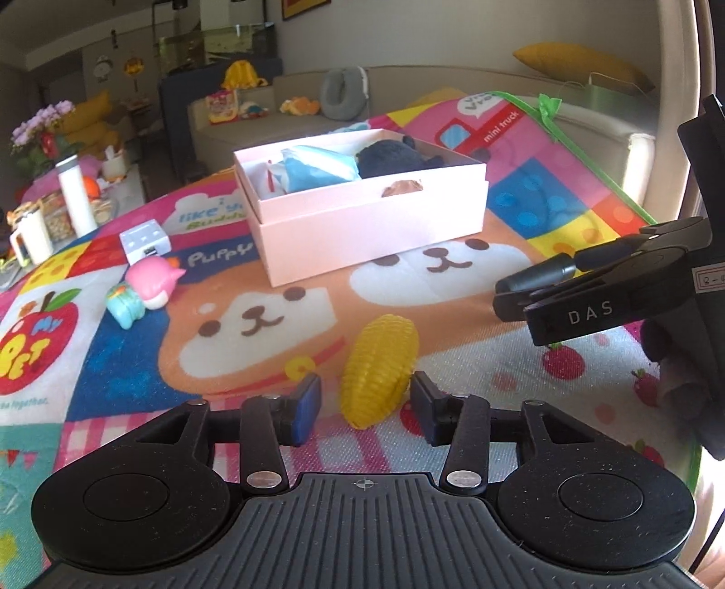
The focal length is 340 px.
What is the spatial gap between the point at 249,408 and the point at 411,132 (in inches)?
18.79

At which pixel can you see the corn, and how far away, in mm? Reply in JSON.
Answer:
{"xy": [379, 369], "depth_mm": 137}

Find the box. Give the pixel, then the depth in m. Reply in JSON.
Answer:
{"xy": [363, 222], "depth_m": 0.248}

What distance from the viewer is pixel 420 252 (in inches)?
11.03

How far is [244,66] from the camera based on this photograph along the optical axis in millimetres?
1997

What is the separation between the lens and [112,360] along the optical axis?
18.6cm

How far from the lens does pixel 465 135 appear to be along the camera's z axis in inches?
15.75

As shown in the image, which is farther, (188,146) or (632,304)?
(188,146)

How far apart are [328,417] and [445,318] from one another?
0.328 feet

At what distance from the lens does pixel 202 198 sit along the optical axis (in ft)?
1.359

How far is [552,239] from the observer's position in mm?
291

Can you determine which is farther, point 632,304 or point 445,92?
point 445,92

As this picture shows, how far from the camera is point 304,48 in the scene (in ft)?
6.473

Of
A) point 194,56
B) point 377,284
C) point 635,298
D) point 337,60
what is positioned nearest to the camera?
point 635,298

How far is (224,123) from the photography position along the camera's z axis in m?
1.819

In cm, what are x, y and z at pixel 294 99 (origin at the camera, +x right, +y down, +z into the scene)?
(-39.2, -112.5, 165.5)

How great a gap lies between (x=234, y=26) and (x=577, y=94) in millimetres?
2770

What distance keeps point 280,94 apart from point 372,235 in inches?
93.37

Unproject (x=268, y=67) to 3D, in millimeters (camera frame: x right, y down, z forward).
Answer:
(-769, -1867, 2198)
